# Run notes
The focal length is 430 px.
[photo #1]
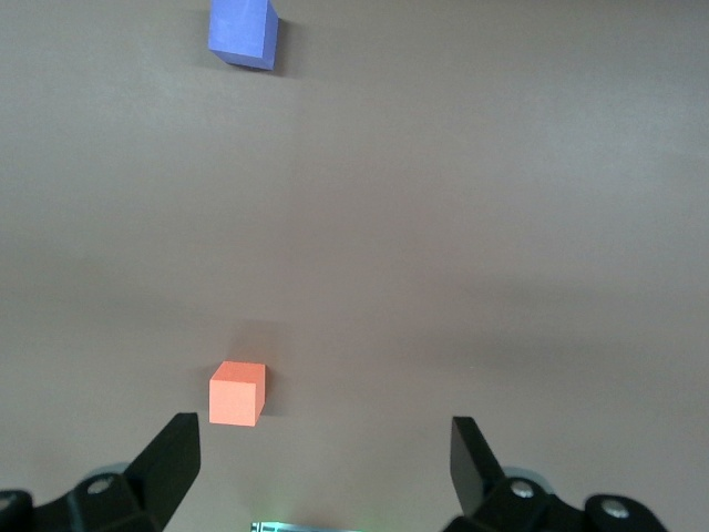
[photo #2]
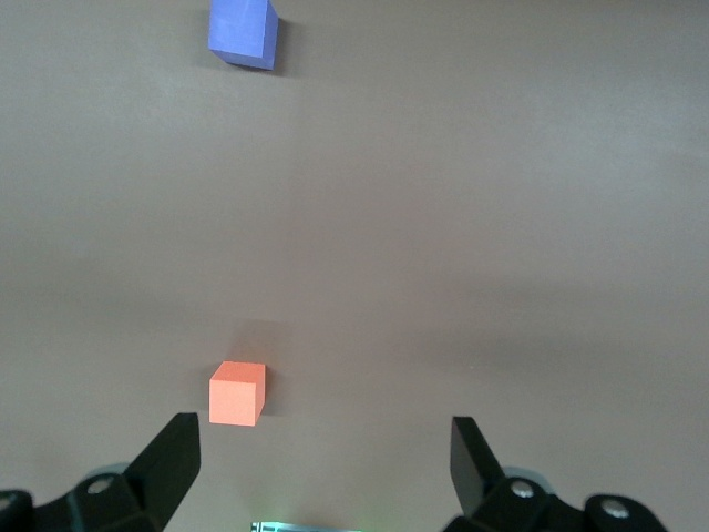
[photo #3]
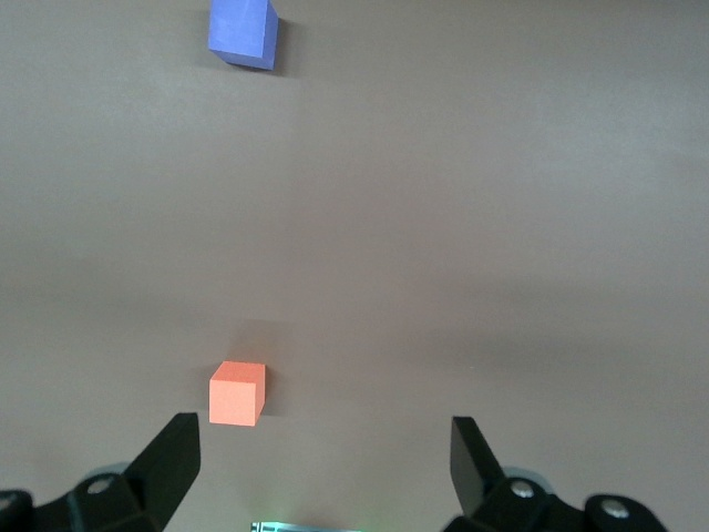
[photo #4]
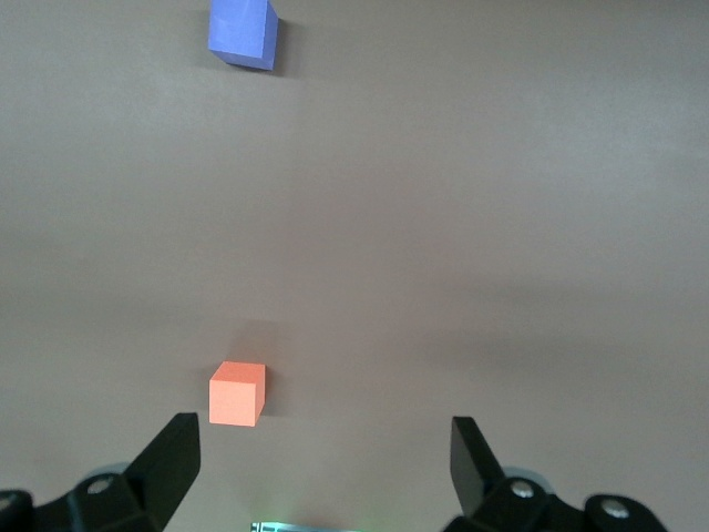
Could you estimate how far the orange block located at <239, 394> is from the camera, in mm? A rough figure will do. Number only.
559
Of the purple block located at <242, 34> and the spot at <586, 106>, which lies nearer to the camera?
purple block located at <242, 34>
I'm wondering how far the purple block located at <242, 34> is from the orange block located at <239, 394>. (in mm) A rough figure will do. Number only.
429
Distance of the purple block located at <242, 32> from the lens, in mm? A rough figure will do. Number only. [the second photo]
459
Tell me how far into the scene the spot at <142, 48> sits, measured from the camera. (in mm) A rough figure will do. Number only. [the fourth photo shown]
518
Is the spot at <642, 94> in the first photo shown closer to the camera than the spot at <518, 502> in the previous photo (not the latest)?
nope
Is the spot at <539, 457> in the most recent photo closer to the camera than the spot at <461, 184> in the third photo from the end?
nope
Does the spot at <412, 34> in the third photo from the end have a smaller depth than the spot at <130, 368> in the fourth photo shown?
yep
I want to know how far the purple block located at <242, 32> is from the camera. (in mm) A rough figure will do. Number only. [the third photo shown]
459
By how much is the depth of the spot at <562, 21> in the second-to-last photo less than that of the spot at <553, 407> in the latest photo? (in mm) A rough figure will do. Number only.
116
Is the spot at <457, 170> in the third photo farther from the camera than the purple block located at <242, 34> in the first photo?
yep
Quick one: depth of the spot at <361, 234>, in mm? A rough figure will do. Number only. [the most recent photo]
569
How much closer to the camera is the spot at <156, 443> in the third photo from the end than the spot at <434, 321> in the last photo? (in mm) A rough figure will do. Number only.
470
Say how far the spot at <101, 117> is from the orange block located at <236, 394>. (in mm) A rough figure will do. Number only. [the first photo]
392
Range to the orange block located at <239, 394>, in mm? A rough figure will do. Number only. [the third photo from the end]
559
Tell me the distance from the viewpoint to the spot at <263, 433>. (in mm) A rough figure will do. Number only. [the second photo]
637
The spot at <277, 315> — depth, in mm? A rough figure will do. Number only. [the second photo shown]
595
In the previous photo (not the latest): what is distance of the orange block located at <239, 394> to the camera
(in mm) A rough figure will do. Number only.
559
